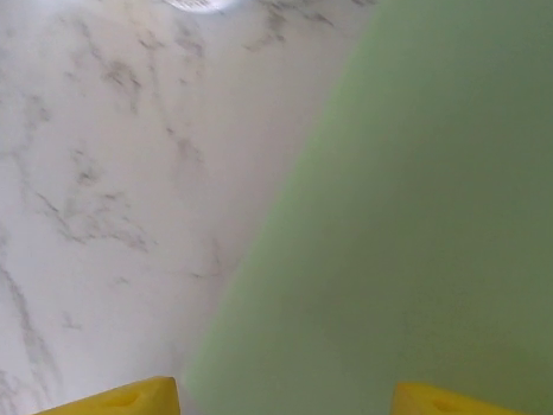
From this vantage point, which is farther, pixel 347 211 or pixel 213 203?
pixel 213 203

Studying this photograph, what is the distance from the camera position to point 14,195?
0.227 m

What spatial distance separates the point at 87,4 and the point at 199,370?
14.4 centimetres

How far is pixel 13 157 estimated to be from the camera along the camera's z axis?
227mm

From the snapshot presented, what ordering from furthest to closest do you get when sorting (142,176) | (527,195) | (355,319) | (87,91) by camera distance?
1. (87,91)
2. (142,176)
3. (355,319)
4. (527,195)

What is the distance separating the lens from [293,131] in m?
0.120

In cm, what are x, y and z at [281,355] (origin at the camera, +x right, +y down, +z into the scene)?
(0.1, 3.9, 12.3)

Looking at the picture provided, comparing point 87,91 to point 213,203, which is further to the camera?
point 87,91

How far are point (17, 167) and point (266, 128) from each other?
0.156 metres

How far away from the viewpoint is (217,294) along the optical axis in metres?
0.138

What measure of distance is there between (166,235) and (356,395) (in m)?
0.079

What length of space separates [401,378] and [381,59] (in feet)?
0.234

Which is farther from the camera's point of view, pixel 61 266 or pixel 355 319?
pixel 61 266

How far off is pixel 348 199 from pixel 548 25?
5.2cm

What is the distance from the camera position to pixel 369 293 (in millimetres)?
107

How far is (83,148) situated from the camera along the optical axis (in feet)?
0.609

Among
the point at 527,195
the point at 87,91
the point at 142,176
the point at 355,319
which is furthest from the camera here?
the point at 87,91

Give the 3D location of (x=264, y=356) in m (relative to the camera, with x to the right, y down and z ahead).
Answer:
(-0.003, 0.041, 0.127)

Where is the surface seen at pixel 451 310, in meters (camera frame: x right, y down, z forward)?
(0.036, 0.021, 0.095)

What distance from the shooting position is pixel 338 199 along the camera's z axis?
112mm

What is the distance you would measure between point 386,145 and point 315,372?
5.9 centimetres

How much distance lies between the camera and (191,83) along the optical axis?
14.5 centimetres

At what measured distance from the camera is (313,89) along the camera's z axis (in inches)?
4.58
